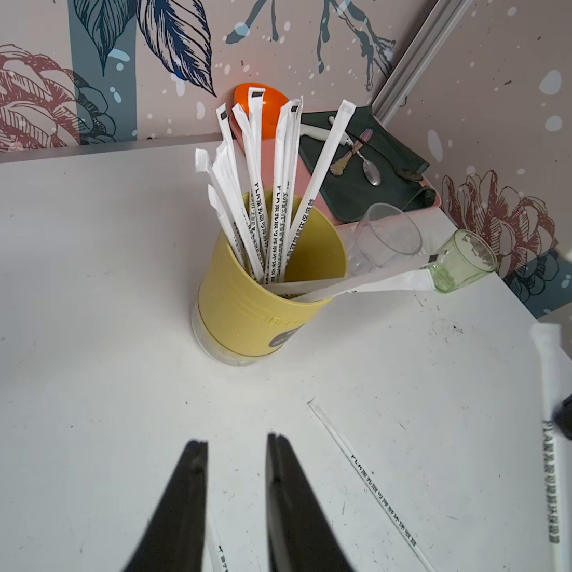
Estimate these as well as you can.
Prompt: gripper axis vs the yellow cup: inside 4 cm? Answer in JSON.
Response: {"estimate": false}

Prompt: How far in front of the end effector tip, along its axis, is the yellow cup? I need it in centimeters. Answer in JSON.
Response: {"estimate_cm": 18.2}

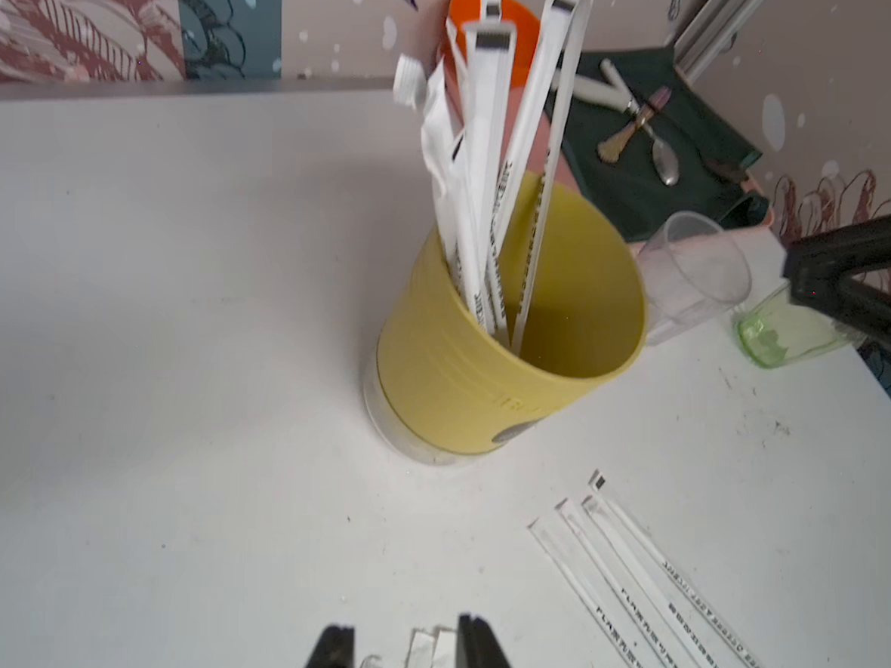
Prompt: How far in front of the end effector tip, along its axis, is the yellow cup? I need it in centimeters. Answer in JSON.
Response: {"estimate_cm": 15.6}

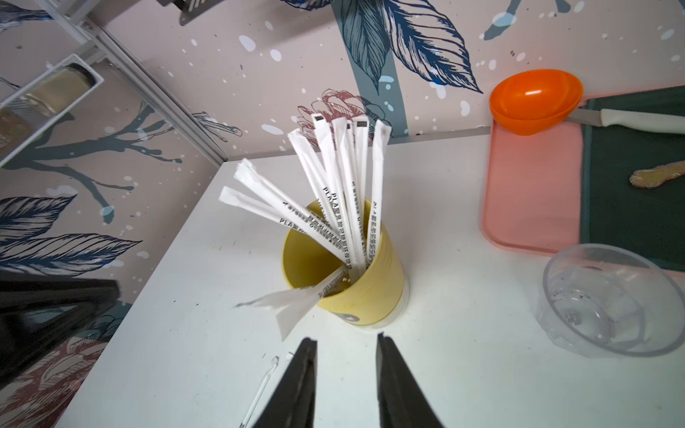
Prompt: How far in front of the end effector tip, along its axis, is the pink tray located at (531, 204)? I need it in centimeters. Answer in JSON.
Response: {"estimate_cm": 24.6}

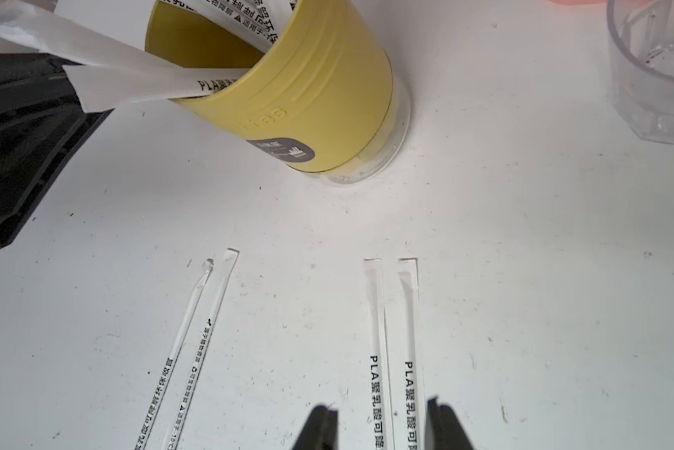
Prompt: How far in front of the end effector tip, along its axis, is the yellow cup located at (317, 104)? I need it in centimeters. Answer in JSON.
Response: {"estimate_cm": 17.2}

